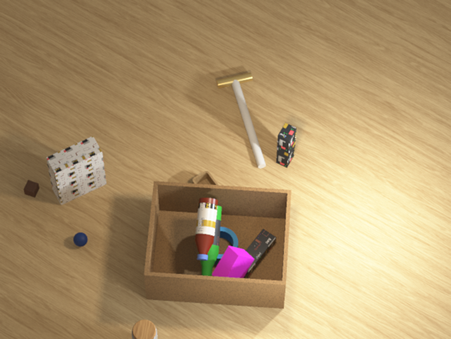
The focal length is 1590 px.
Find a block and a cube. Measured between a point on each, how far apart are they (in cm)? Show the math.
Block: pixel (233, 263), depth ~ 450.4 cm
Cube: pixel (31, 188), depth ~ 474.5 cm
Offset across the image ~ 63.9 cm
Depth offset = 474.5 - 450.4 = 24.1 cm
Straight-line distance = sqrt(offset across the image**2 + depth offset**2) = sqrt(63.9**2 + 24.1**2) = 68.3 cm
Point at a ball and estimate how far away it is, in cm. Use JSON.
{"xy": [80, 239], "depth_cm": 465.9}
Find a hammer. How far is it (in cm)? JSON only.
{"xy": [244, 111], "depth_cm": 488.3}
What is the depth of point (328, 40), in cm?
503.7
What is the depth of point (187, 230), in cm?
471.5
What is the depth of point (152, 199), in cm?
457.7
